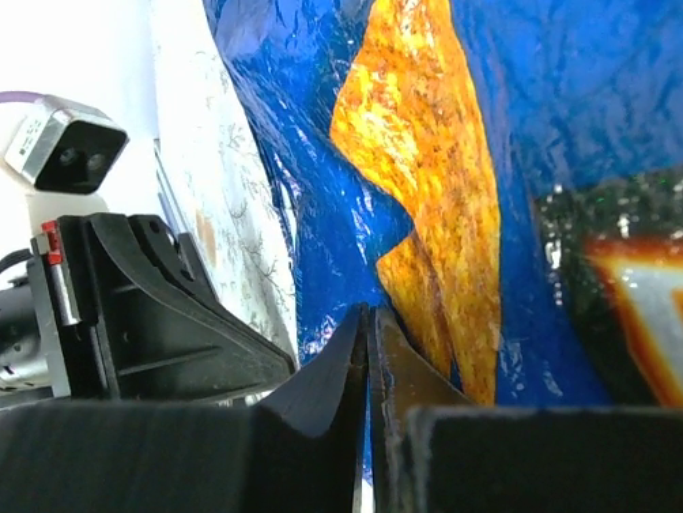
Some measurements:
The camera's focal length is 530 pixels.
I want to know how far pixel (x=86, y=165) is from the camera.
~27.9 cm
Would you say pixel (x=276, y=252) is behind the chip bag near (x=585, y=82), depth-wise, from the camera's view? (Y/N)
Y
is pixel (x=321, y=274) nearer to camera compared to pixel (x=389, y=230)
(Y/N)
N
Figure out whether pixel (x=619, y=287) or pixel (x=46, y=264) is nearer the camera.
pixel (x=619, y=287)
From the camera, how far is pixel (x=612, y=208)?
~7.5 cm
